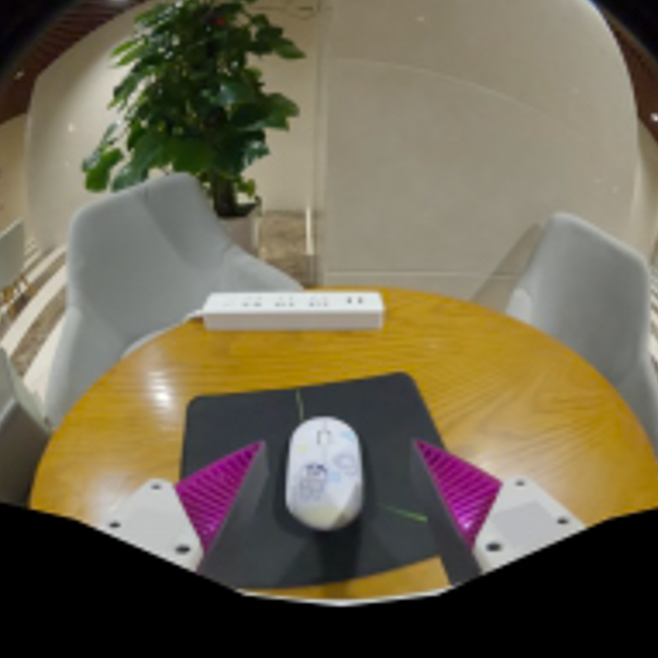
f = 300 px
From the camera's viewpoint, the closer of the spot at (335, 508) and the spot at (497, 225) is the spot at (335, 508).
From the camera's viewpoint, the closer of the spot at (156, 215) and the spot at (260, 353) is the spot at (260, 353).
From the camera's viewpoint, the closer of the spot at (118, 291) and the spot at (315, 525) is the spot at (315, 525).
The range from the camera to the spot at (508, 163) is 26.7 inches.
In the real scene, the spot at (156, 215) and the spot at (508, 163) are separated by 43.1 inches, point to point.
